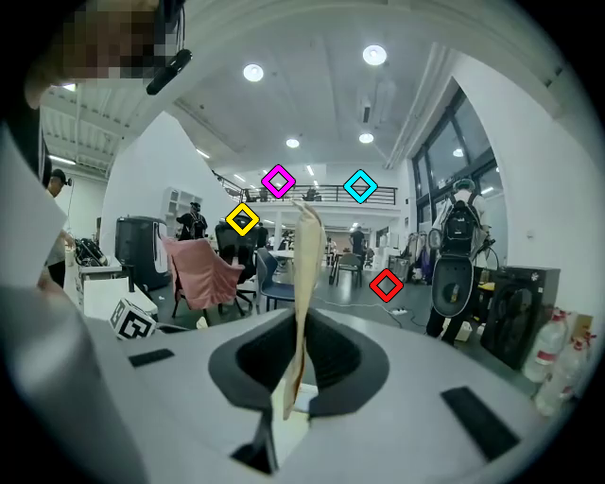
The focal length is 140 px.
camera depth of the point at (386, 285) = 3.13 metres
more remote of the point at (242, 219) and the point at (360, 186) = The point at (360, 186)
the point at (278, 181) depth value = 7.31 metres
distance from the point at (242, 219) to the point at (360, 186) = 5.47 metres
